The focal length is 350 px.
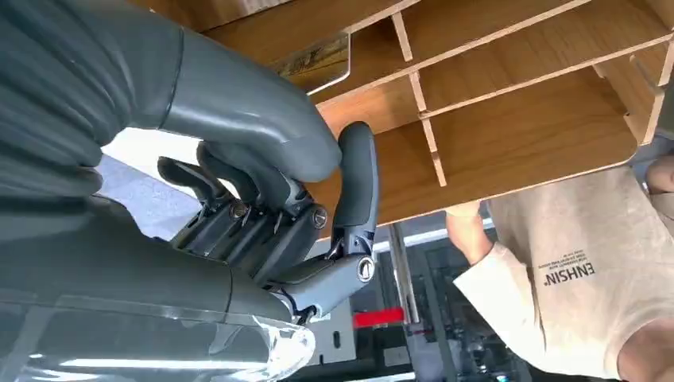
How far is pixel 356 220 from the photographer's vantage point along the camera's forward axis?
0.440 feet

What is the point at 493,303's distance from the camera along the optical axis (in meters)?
0.757

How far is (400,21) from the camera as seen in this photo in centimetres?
14.7

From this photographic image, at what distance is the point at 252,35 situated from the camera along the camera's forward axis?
0.178 meters

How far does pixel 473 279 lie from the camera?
77.2 centimetres

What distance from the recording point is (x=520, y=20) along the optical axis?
14.4 cm

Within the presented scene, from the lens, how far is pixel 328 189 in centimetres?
25.3

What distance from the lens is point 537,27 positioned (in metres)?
0.172

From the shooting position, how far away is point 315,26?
16.1 cm
